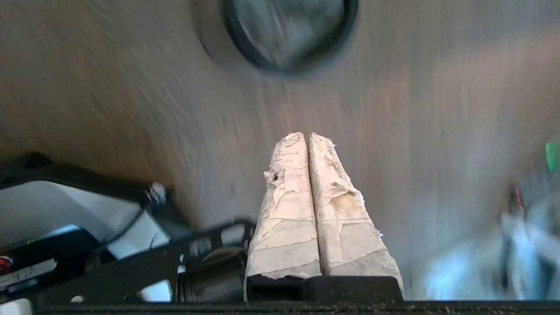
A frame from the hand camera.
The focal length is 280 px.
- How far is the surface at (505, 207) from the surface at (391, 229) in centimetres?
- approx. 60.3 cm
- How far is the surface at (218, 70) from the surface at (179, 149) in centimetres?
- approx. 22.8 cm
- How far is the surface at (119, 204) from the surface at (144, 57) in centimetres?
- approx. 35.9 cm
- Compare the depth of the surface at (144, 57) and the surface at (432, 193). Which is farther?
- the surface at (432, 193)
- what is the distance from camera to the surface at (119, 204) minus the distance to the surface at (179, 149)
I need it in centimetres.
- approx. -24.7 cm
